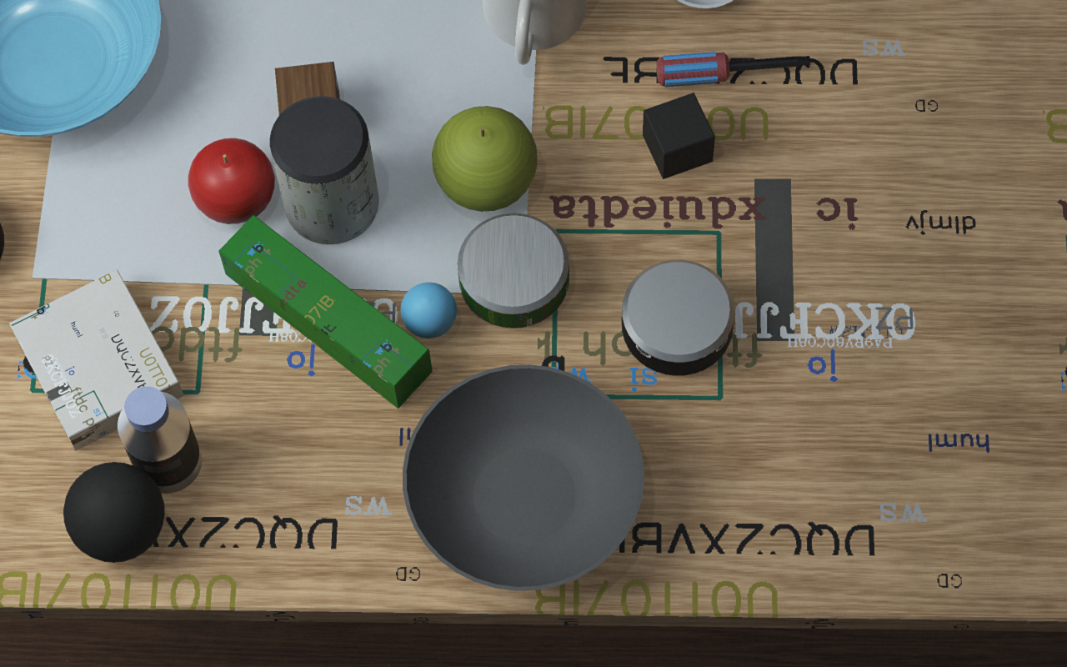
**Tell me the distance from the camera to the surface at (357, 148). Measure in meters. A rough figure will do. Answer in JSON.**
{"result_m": 1.9}

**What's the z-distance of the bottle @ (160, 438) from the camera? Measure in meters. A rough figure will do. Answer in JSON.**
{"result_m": 1.8}

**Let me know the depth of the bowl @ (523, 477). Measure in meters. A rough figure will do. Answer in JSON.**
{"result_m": 1.9}

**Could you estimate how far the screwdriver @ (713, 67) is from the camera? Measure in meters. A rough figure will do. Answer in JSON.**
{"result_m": 2.0}

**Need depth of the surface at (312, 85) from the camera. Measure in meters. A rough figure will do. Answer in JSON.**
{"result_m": 2.0}

